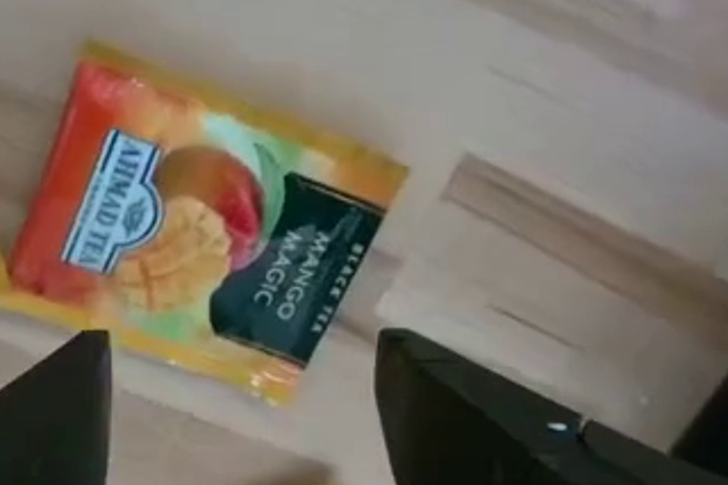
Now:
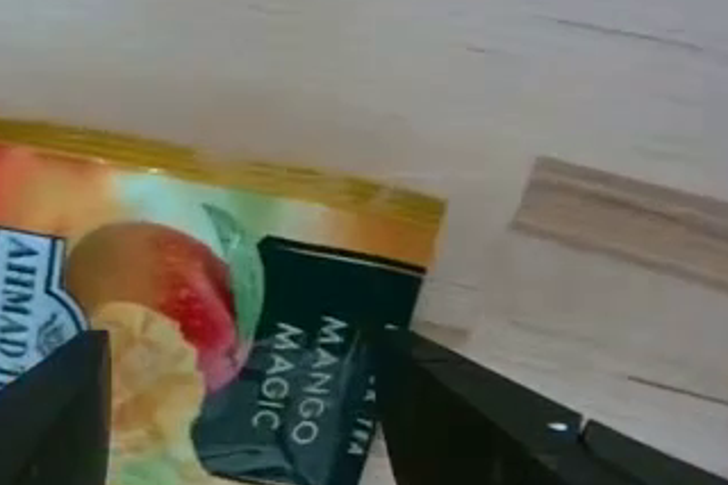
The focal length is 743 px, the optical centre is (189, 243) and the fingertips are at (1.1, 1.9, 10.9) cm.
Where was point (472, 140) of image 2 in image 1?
[429, 133]
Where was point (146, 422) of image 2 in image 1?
[182, 287]
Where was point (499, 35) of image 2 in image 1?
[457, 70]
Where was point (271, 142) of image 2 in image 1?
[303, 109]
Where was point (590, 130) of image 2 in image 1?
[499, 141]
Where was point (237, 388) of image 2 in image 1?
[250, 272]
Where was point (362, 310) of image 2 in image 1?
[341, 231]
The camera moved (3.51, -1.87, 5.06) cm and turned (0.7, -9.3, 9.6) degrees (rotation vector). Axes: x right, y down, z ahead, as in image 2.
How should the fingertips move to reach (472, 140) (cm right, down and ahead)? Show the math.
Same point in image 1: (429, 133)
Lens distortion: small
With the camera's turn undone = (429, 133) rotated by (-0.7, 9.3, -9.6) degrees = (546, 84)
Shift in x = 546 - 472 = 74 px
Pixels from centre = 546 - 189 = 357 px
Depth = (focal length × move right - pixels from centre × move ahead) / shift = (743 × 3.51 - 357 × 5.06) / 74 = (2607.93 - 1806.42) / 74 = 801.51 / 74 = 10.8 cm
Right of the camera = (x - centre x) × depth / focal length = (472 - 189) × 10.8 / 743 = 4.1 cm
Down from the camera = (y - centre y) × depth / focal length = (140 - 243) × 10.8 / 743 = -1.5 cm
Offset = (right, down, depth) - fingertips = (4.1, -1.5, 10.8) - (1.1, 1.9, 10.9) = (3.0, -3.4, -0.1) cm
Between the fingers? no
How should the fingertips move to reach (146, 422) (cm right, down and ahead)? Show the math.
Same point in image 1: (182, 287)
Lens distortion: small
With the camera's turn undone = (182, 287) rotated by (-0.7, 9.3, -9.6) degrees = (311, 287)
Shift in x = 311 - 146 = 165 px
Pixels from centre = 311 - 189 = 122 px
Depth = (focal length × move right - pixels from centre × move ahead) / shift = (743 × 3.51 - 122 × 5.06) / 165 = (2607.93 - 617.32) / 165 = 1990.61 / 165 = 12.1 cm
Right of the camera = (x - centre x) × depth / focal length = (146 - 189) × 12.1 / 743 = -0.7 cm
Down from the camera = (y - centre y) × depth / focal length = (422 - 243) × 12.1 / 743 = 2.9 cm
Offset = (right, down, depth) - fingertips = (-0.7, 2.9, 12.1) - (1.1, 1.9, 10.9) = (-1.8, 1.0, 1.2) cm
Between the fingers? maybe
